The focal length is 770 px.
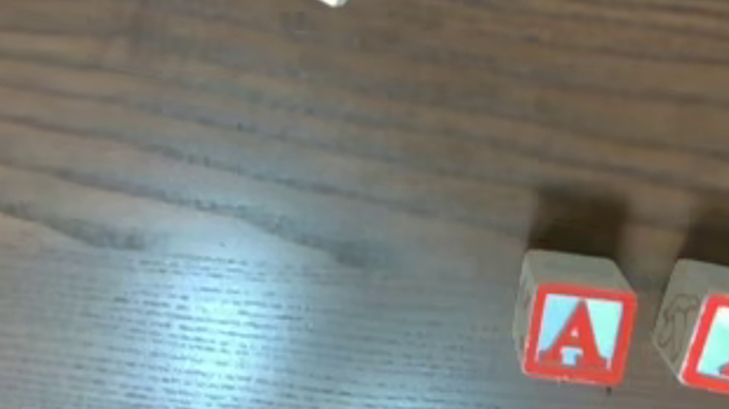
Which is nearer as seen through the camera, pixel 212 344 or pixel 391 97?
pixel 391 97

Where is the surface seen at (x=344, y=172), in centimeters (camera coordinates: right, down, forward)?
(-0.6, -1.0, 24.6)

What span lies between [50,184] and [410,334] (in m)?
0.129

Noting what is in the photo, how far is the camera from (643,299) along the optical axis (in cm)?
24.8

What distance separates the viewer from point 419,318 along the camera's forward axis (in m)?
0.257

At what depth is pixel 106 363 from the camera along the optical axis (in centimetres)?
27.2

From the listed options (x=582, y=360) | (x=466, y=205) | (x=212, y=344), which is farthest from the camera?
(x=212, y=344)

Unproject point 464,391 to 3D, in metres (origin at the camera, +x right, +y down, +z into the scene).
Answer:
(0.034, 0.064, 0.262)

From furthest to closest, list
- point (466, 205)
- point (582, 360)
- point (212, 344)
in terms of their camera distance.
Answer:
point (212, 344) > point (466, 205) > point (582, 360)

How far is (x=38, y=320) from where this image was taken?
26.9 centimetres

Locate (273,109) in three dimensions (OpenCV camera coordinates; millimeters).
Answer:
(-28, -30, 242)

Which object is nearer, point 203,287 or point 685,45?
point 685,45

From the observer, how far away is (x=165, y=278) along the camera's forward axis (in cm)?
26.1

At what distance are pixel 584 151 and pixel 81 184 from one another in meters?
0.163

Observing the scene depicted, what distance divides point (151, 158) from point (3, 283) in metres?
0.071

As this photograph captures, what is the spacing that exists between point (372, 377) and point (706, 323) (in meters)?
0.110

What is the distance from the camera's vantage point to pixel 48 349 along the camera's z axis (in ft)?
0.893

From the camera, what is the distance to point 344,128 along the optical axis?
0.242 m

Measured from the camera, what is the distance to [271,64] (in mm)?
239

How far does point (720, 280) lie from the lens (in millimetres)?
225

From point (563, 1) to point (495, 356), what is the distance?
4.64 inches

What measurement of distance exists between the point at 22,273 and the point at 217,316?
6.9 centimetres
